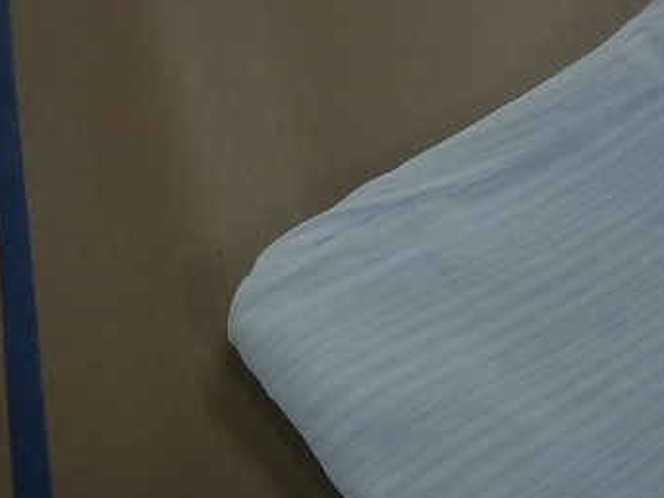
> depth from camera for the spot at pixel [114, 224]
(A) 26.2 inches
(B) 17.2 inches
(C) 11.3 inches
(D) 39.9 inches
C
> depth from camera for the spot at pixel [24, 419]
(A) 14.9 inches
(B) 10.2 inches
B
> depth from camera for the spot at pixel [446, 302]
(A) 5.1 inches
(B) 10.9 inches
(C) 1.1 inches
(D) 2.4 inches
B
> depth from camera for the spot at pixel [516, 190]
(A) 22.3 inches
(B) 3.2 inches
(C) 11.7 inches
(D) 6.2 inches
C
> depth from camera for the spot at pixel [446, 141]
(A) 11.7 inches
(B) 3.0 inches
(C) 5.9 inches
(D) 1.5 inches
A
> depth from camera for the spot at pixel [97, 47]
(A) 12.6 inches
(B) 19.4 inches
A
